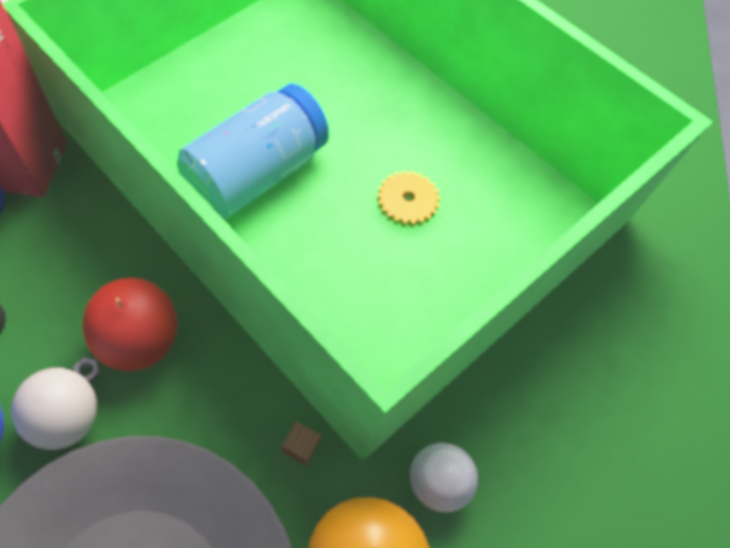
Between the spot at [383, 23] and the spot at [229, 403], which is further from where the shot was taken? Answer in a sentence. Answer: Ranking the spot at [229, 403] and the spot at [383, 23] by depth, the farther comes out as the spot at [383, 23].
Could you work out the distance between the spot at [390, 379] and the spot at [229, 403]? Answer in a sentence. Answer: The 3D distance between the spot at [390, 379] and the spot at [229, 403] comes to 11.7 centimeters.
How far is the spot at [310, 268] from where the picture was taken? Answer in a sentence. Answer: The distance from the camera to the spot at [310, 268] comes out to 51.9 centimeters.
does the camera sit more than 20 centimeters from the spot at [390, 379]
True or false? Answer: true
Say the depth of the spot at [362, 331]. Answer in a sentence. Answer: The spot at [362, 331] appears at a camera distance of 49.9 centimeters.
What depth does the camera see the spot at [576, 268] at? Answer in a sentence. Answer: Measured from the camera, the spot at [576, 268] is 54.6 centimeters away.
